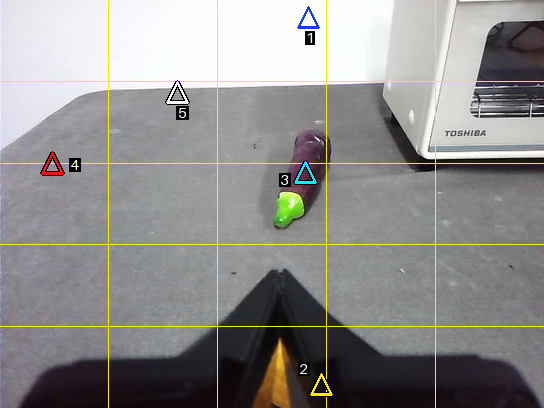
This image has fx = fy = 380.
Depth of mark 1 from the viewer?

27.2 in

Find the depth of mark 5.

29.4 in

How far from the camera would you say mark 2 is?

2.5 in

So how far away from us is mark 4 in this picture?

19.6 in

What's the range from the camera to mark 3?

15.2 in

